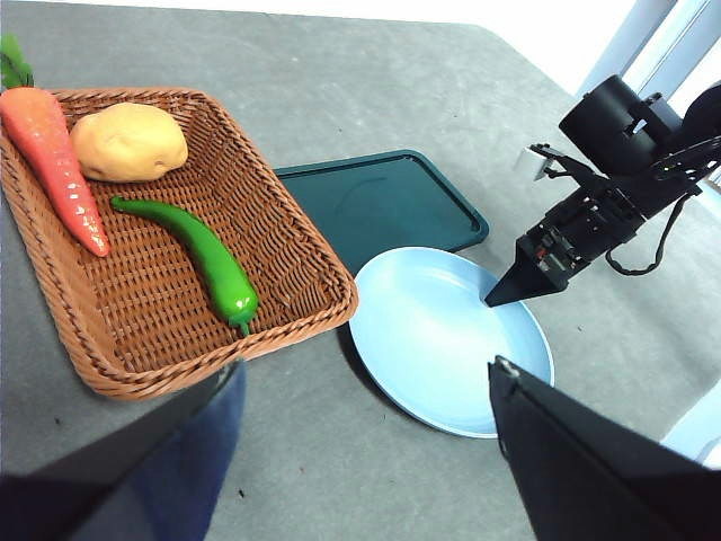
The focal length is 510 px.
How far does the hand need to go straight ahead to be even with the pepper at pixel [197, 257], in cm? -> 26.1 centimeters
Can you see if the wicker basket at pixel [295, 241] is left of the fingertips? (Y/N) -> Y
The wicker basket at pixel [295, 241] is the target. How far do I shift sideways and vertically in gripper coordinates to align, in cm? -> left: 6.1 centimeters / down: 5.4 centimeters
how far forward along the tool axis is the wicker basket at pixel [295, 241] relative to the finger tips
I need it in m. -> 0.293 meters
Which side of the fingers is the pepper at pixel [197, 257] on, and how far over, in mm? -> left: 133 millimeters
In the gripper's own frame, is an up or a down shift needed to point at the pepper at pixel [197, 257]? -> down
